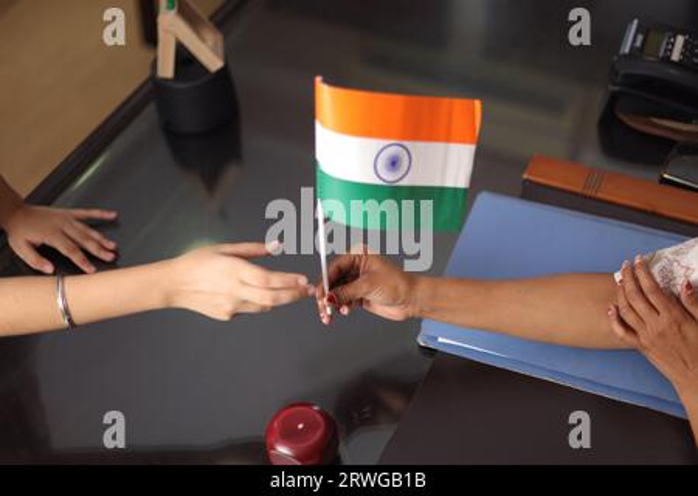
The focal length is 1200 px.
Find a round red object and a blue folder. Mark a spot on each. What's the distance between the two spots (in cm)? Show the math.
Round red object: pixel (301, 436), depth ≈ 113.2 cm
Blue folder: pixel (549, 254), depth ≈ 133.1 cm
Difference across the image ≈ 31.6 cm
Depth difference = 133.1 − 113.2 = 19.9 cm
Total distance = √(difference across the image² + depth difference²) = √(31.6² + 19.9²) = 37.3 cm
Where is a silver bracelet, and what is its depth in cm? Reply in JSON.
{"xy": [64, 303], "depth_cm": 122.6}
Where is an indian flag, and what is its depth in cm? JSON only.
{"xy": [394, 152], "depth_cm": 116.1}
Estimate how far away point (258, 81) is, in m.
1.55
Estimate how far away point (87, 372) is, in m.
1.24
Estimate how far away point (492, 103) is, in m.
1.50
